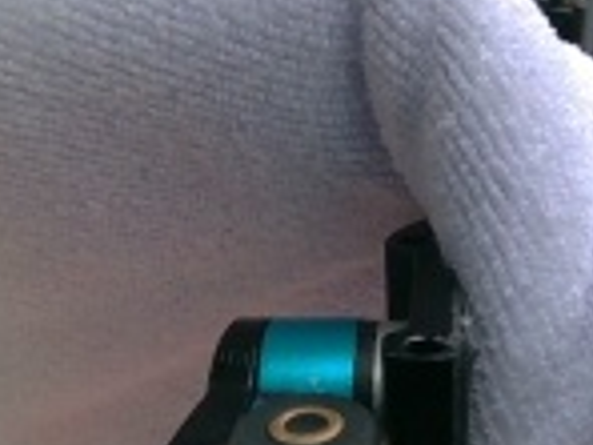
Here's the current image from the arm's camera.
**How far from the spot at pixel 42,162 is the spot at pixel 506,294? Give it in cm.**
Best guess: 5.3cm.

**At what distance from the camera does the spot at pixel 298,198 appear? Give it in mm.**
98mm or so.

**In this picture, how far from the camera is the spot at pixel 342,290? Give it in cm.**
Roughly 10.5cm from the viewpoint.

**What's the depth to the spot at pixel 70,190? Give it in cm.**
Roughly 10.2cm from the viewpoint.

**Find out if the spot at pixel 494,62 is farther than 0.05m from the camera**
Yep

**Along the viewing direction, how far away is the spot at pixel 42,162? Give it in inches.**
Approximately 4.0in.

